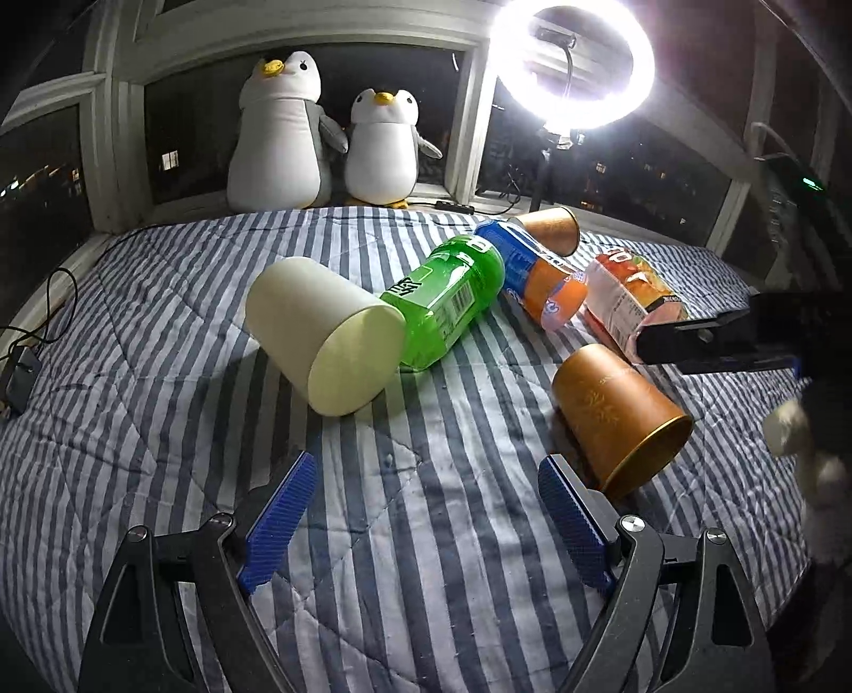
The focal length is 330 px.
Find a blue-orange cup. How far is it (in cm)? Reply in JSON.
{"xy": [538, 275], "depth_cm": 26.4}
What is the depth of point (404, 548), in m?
0.14
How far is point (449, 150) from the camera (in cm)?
52.5
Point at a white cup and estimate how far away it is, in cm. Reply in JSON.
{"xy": [325, 333], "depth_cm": 15.2}
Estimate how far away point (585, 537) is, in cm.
7.4
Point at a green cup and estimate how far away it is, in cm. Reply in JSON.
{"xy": [448, 301], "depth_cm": 20.9}
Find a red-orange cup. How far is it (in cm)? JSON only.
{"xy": [616, 412], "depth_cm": 15.6}
